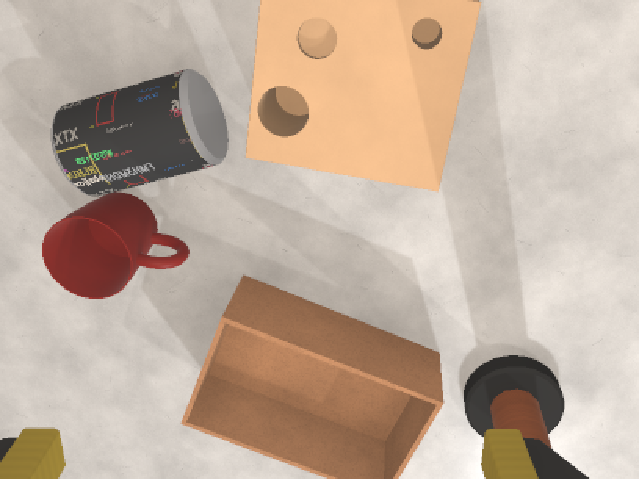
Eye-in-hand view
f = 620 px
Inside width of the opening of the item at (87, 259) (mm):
70
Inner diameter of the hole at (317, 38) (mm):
26
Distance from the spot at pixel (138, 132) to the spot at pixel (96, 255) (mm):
160
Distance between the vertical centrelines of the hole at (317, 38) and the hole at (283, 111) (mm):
54
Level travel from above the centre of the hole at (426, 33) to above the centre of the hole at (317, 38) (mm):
71
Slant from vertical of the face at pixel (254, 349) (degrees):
90
